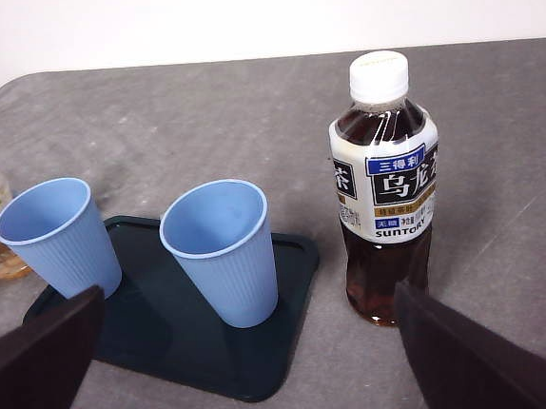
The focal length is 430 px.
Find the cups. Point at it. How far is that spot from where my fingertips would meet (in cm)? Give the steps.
Where the fingertips would meet: pixel (252, 297), depth ≈ 12.3 cm
Cups: pixel (56, 235), depth ≈ 34.5 cm
Forward = object depth - fingertip depth = 34.5 - 12.3 = 22.2 cm
Right of the fingertips ≈ -15.5 cm
Down from the fingertips ≈ 0.3 cm
Straight-line distance = sqrt(forward^2 + right^2 + down^2) = sqrt(22.2^2 + (-15.5)^2 + 0.3^2) = 27.1 cm
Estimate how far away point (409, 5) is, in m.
0.626
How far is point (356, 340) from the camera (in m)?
0.338
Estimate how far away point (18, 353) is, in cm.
8.4
